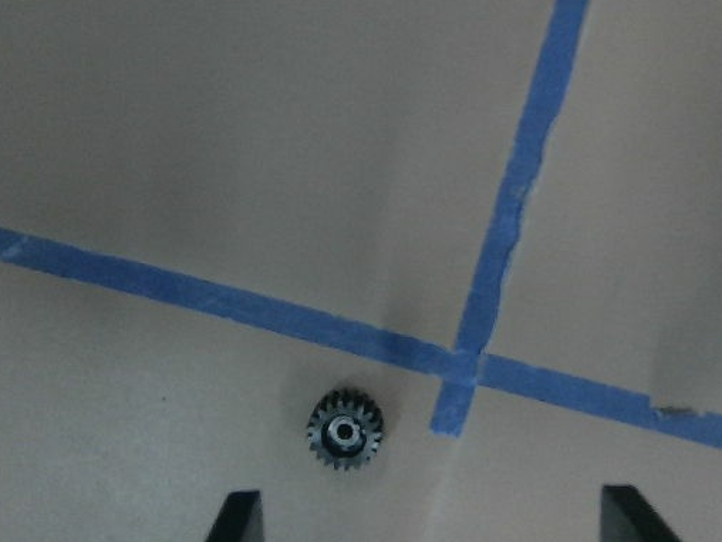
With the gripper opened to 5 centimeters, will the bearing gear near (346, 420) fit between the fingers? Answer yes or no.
yes
